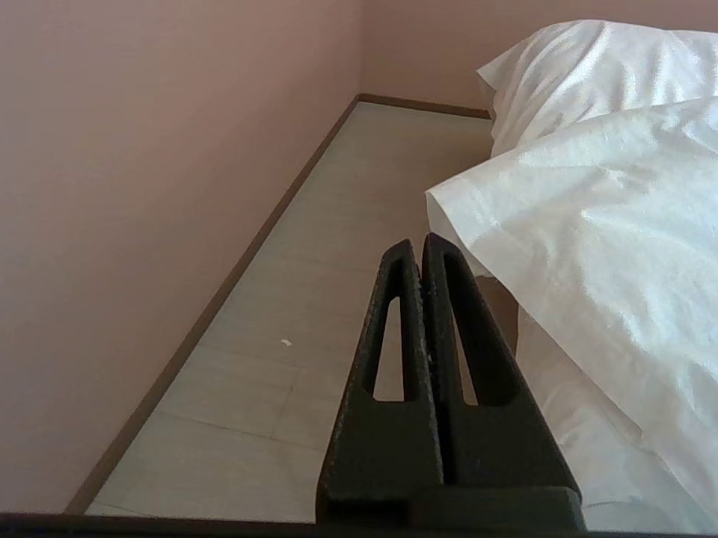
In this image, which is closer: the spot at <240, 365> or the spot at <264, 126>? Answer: spot at <240, 365>
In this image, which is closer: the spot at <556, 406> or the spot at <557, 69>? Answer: spot at <556, 406>
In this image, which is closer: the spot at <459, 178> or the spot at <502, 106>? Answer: spot at <459, 178>
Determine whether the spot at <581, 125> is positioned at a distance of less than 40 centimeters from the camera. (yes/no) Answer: No.
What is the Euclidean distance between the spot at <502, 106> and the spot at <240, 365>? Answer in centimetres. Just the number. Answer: 95.5
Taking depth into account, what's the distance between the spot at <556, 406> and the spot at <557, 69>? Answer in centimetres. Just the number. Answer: 95.3
